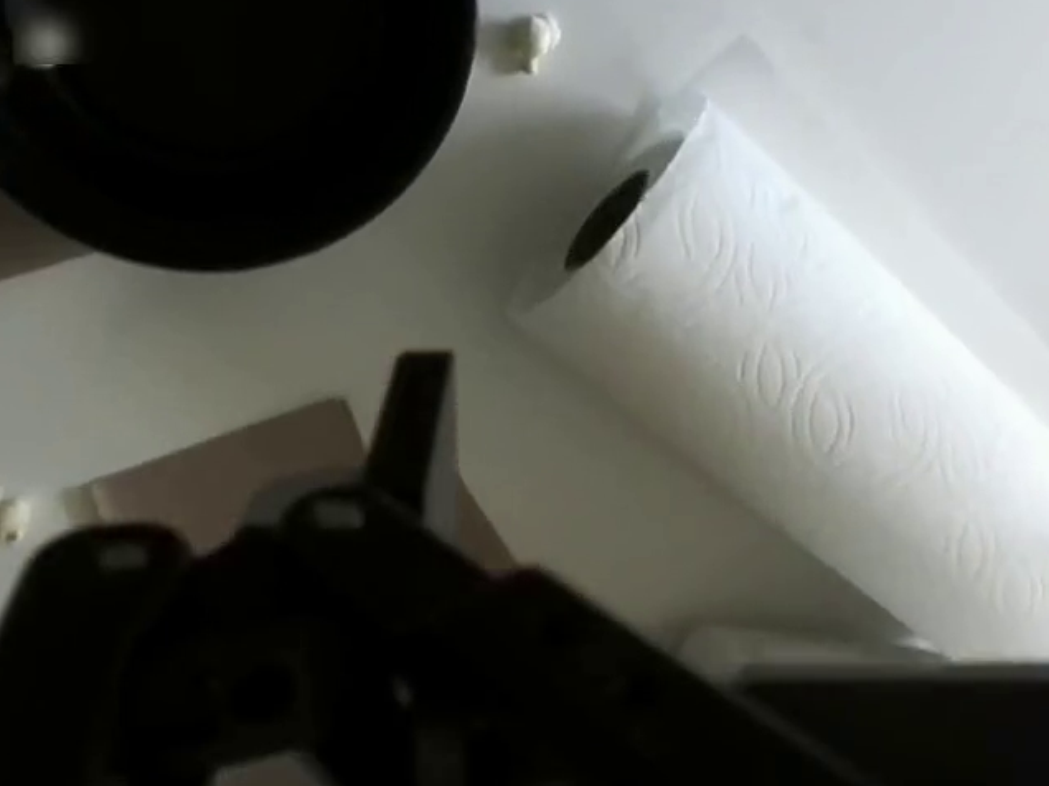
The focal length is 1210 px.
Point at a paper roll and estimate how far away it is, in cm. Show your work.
Pixel: (884, 414)
Edge pixels: (791, 536), (954, 337)
Apparent size = sqrt((954 - 791)^2 + (536 - 337)^2) = 257 px
True size: about 9.9 cm
Depth = focal length * true size / apparent size = 1210 * 9.9 / 257 = 46.6 cm
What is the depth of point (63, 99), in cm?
43.6
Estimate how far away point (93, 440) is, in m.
0.47
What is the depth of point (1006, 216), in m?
0.54
